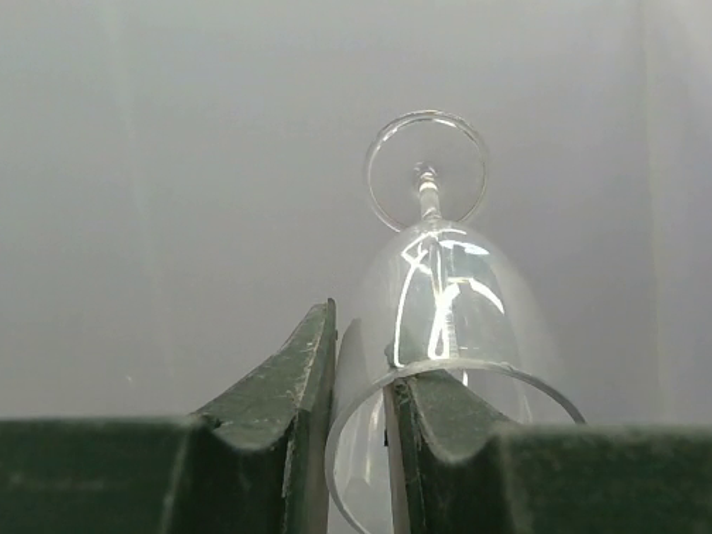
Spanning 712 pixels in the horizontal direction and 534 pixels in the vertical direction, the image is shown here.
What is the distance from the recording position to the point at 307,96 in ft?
2.229

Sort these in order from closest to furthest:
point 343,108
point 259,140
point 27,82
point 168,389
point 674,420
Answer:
point 27,82 < point 168,389 < point 259,140 < point 343,108 < point 674,420

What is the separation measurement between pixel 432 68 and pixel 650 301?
0.586 m

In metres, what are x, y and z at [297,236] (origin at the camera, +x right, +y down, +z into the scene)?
(-0.071, -0.037, 0.680)

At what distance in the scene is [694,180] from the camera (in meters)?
0.868

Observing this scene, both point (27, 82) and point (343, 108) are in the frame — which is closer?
point (27, 82)

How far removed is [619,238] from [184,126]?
2.379 ft

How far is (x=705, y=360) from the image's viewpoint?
90.7 cm

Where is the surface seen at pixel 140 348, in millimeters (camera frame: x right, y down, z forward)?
(-230, 87, 597)

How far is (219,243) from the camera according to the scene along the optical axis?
2.088 ft

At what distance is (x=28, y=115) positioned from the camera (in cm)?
54.3

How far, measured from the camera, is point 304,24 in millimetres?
674

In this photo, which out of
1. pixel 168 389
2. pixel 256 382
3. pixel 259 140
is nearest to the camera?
pixel 256 382

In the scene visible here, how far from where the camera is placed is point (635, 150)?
3.056 feet

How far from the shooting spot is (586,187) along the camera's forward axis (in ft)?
2.935

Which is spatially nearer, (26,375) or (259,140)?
(26,375)

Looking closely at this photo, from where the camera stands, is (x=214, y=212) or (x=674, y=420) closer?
(x=214, y=212)

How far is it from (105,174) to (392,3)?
42.4 cm

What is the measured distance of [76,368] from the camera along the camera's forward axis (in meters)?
0.567

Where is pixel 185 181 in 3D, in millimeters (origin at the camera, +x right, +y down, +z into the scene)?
(-189, -95, 617)

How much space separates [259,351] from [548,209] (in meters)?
0.501

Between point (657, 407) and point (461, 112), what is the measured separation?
26.37 inches

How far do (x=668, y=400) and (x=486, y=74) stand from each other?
666mm
